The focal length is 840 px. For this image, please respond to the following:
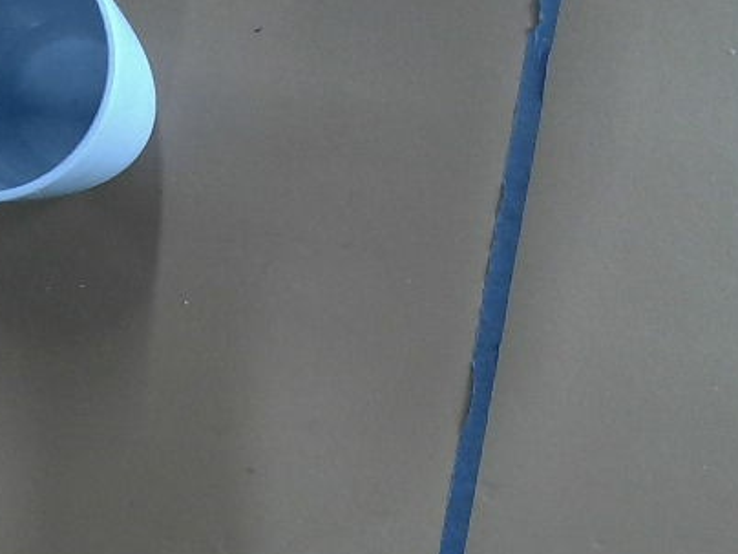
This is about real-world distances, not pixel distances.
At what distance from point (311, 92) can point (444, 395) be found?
0.132 m

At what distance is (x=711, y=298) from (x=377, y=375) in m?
0.134

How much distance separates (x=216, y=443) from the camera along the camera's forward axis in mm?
340

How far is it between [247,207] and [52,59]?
9.4 cm

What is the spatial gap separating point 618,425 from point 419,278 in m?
0.099

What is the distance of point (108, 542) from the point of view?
0.340 meters

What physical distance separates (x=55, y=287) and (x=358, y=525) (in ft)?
0.515

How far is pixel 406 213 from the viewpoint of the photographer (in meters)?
0.337

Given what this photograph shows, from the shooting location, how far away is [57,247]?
33.3 centimetres

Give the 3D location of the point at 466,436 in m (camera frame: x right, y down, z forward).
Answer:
(0.039, 0.064, 0.344)

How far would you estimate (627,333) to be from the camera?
344 mm

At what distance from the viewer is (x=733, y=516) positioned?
1.148 feet

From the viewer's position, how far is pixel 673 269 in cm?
34.3

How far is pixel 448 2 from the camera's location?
333 millimetres

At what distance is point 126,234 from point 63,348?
2.11 inches

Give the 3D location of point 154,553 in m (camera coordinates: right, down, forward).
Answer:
(-0.089, 0.114, 0.341)

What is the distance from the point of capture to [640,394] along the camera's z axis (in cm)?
34.6

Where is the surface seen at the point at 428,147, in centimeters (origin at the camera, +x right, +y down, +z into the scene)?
(2.3, -5.1, 33.6)
